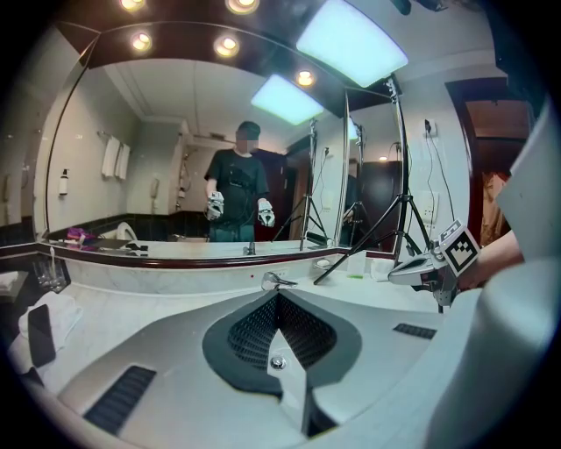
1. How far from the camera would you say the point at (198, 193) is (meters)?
Estimated at 1.886 m.
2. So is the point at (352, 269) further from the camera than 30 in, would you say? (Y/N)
N.
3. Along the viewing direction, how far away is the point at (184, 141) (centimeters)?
Maybe 142.5 cm.
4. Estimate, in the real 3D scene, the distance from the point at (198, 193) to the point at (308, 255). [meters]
It comes to 2.010 m.
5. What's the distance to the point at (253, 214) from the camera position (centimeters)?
The point at (253, 214) sits about 109.9 cm away.
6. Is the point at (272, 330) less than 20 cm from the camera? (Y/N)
Y.
